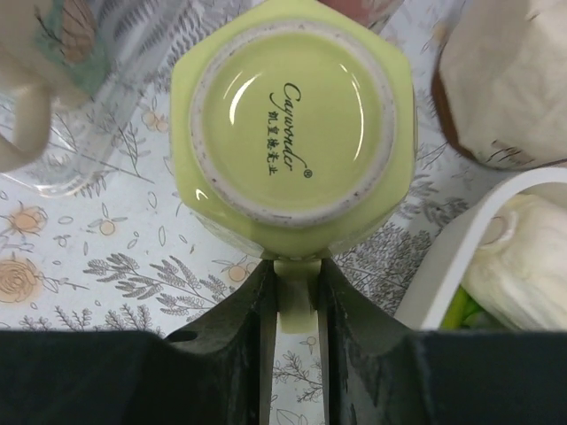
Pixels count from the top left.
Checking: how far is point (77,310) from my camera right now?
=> Approximately 24.8 cm
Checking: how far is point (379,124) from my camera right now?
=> Approximately 8.5 cm
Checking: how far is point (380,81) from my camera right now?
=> Approximately 8.4 cm
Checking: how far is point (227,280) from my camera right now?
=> Approximately 26.1 cm
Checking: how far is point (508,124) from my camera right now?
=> Approximately 22.4 cm
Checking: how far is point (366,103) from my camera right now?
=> Approximately 8.5 cm
